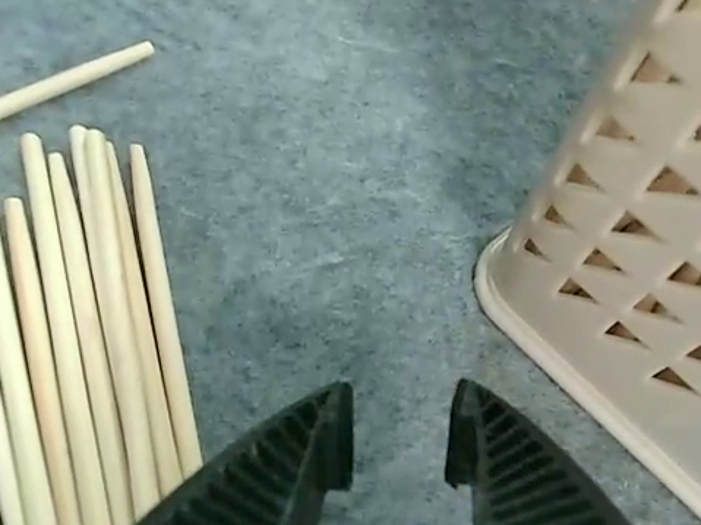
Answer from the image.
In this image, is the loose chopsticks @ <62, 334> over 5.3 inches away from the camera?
Yes

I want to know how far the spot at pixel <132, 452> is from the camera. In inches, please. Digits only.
6.3

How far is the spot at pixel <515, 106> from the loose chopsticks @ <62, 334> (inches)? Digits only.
6.5

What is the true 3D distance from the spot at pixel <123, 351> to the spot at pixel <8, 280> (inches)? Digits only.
1.5

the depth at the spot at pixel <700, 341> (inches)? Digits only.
5.5

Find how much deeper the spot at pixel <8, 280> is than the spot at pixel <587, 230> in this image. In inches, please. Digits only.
1.3

